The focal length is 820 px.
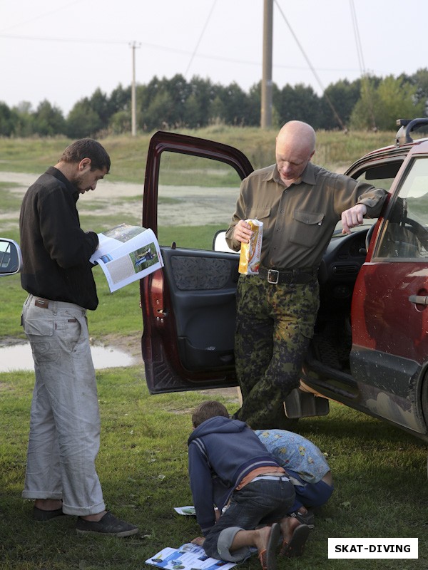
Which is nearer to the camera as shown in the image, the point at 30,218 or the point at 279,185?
the point at 30,218

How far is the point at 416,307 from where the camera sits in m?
3.87

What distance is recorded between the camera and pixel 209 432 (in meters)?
3.84

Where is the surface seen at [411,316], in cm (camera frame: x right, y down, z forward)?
(94, 15, 391)

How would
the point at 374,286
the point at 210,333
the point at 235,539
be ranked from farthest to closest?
the point at 210,333 → the point at 374,286 → the point at 235,539

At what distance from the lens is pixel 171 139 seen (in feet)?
16.2

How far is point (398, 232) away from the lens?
430 cm

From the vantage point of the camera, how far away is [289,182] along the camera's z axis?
15.5 feet

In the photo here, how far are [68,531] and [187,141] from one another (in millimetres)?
2382

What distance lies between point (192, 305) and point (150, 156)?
933 mm

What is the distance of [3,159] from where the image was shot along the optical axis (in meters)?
30.9

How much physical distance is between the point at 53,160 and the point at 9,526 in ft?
90.5

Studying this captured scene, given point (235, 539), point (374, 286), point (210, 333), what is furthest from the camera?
point (210, 333)

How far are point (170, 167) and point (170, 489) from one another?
6.56 feet

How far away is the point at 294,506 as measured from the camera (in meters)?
3.98

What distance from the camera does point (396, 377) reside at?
4020 millimetres

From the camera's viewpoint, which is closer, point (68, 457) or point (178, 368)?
point (68, 457)

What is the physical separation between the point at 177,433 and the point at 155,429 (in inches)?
7.6

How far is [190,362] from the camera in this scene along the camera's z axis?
5059mm

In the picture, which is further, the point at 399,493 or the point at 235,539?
the point at 399,493

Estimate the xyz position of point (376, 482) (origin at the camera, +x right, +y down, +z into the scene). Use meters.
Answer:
(0.95, 1.15, 4.73)

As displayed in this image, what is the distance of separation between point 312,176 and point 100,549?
7.71ft

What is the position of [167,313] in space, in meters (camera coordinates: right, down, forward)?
(-0.28, 0.17, 4.97)
